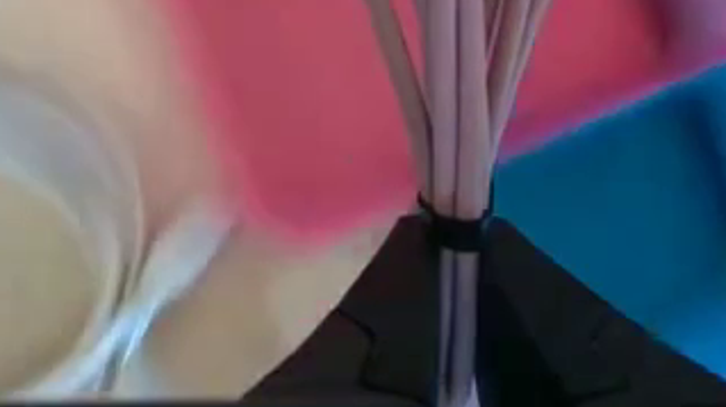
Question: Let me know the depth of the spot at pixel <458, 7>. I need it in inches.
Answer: It's 3.7 in away.

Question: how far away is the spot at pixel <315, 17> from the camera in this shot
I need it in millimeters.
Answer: 321 mm, roughly.

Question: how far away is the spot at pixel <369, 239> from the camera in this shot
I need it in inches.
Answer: Maybe 13.0 in.

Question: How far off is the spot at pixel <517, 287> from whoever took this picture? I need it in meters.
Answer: Depth: 0.082 m.

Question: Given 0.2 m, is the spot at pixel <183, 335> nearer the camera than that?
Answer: No.

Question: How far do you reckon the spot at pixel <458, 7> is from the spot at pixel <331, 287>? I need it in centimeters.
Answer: About 23.8 cm apart.

